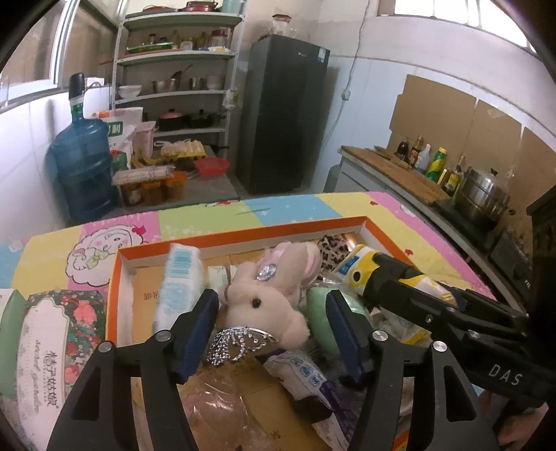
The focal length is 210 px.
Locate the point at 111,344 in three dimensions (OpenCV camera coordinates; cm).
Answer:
(-6.7, 4.4, 6.1)

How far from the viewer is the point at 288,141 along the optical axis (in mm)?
1798

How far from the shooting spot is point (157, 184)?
0.745 m

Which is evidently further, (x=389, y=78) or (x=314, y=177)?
(x=314, y=177)

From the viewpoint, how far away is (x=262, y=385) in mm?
127

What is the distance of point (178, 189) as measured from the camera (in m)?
0.800

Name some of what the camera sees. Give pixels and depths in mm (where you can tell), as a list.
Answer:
- pink plush rabbit (264, 295): 107 mm
- leopard-print cloth (334, 248): 213 mm
- blue-and-white tissue pack (181, 278): 126 mm
- water jug (83, 163)
- clear pouch (214, 405)
- shallow orange-rimmed cardboard box (243, 232): 212 mm

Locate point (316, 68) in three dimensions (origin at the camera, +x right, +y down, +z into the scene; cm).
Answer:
(36.0, -142.4, 136.6)

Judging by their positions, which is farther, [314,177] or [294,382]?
[314,177]

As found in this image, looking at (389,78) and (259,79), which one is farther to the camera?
(259,79)

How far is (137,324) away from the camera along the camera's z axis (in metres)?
0.143

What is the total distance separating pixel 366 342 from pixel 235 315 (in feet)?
0.211

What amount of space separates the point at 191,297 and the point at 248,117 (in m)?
1.929

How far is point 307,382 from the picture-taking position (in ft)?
0.332

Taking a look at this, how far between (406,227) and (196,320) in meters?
0.384

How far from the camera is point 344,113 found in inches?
63.72

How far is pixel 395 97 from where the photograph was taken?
113.0cm

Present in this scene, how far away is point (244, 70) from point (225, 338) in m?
2.244
